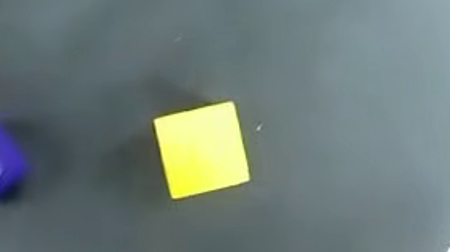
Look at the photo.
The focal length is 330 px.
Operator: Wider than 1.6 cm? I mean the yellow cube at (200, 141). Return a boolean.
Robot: True
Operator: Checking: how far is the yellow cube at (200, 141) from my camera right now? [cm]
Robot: Maybe 12.1 cm.
